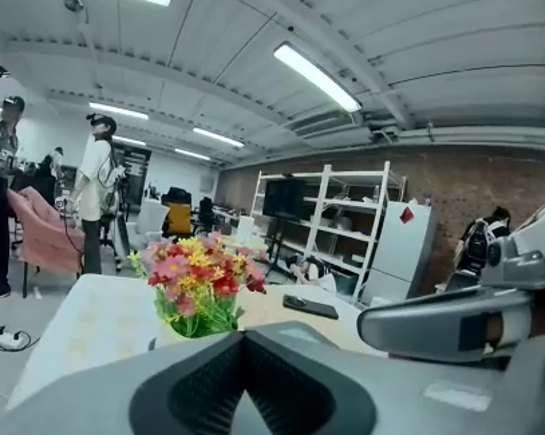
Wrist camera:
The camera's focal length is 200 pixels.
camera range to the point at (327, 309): 0.574 meters
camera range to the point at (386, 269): 2.306 meters
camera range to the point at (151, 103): 3.695 meters
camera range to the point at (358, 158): 3.621 meters
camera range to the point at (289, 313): 0.513 meters
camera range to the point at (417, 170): 2.764 meters
